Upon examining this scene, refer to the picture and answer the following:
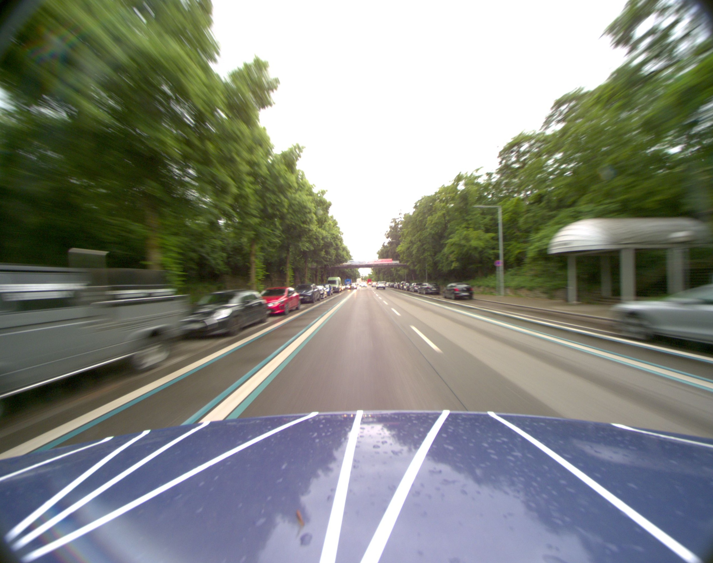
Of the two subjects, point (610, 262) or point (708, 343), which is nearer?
point (708, 343)

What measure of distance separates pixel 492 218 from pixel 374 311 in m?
24.3

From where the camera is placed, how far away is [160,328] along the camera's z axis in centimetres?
516

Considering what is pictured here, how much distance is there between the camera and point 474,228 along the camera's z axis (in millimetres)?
28972

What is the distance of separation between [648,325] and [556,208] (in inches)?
815

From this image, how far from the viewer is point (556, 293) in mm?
17670

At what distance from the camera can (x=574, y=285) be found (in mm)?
14209

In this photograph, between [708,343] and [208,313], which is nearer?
[708,343]

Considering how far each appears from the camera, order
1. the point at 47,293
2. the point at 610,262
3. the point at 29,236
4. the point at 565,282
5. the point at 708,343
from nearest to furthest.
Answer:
the point at 47,293
the point at 708,343
the point at 29,236
the point at 610,262
the point at 565,282

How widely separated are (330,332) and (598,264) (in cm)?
1798

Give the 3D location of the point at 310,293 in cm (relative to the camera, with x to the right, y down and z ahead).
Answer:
(-351, 98, 1975)

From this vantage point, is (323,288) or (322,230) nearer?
(323,288)

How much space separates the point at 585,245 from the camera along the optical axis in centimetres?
1177

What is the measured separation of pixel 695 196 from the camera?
55.8 ft

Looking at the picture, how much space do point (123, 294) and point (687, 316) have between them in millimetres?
11190

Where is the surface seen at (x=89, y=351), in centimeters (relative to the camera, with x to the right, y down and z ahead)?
(-395, 103, 384)

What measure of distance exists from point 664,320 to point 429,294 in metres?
25.6

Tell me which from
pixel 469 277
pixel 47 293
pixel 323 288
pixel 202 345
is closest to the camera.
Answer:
pixel 47 293

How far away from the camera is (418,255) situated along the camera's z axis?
115ft

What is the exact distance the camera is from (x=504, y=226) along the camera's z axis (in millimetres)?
30823

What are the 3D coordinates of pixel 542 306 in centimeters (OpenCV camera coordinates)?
(1118, 152, 1510)

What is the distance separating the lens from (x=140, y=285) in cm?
483

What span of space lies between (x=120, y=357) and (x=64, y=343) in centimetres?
91
